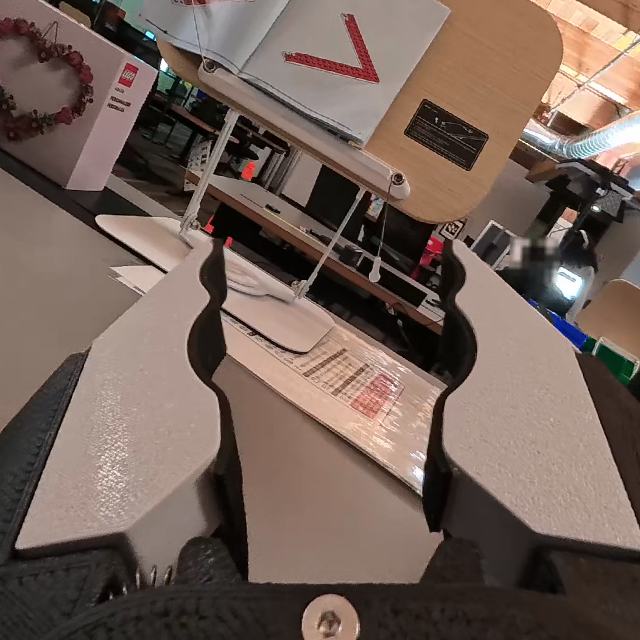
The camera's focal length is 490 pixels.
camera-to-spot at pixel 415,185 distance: 43.0 centimeters
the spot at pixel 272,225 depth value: 167.7 centimeters
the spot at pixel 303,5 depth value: 41.8 centimeters
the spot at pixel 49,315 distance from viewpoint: 27.6 centimeters
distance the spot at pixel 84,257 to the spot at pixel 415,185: 27.7 centimeters
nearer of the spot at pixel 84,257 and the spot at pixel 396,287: The spot at pixel 84,257
